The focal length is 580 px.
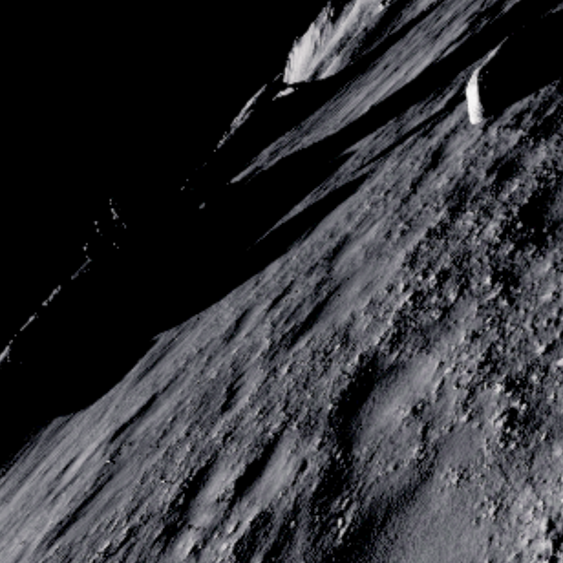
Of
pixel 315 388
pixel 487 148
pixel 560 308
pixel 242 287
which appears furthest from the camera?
pixel 242 287

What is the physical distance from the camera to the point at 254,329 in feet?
28.7

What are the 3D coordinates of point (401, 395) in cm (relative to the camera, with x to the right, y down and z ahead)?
(90, 83, 428)

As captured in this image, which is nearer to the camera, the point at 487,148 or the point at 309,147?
the point at 487,148

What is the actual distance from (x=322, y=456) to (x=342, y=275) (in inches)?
135

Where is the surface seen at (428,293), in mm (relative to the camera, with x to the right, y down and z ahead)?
(1362, 100, 5217)

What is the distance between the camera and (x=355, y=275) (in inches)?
283

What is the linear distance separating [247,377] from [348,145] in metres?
10.8

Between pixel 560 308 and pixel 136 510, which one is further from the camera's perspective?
pixel 136 510

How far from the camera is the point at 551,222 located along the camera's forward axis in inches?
178

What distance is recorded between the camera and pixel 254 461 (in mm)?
5354

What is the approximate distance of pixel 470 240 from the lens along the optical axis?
17.7 feet

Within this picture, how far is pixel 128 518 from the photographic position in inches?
264

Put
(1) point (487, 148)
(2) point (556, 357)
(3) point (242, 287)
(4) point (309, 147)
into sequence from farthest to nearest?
(4) point (309, 147)
(3) point (242, 287)
(1) point (487, 148)
(2) point (556, 357)

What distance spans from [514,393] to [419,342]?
1365 millimetres

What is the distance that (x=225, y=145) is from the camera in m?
57.7

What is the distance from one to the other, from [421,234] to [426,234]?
0.13m

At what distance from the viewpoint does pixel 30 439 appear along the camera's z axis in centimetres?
1628

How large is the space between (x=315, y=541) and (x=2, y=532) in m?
9.05

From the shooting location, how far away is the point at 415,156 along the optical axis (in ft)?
31.6

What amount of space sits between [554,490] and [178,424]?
599 centimetres

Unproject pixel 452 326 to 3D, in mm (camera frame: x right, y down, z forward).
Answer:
(1350, 343, 4449)
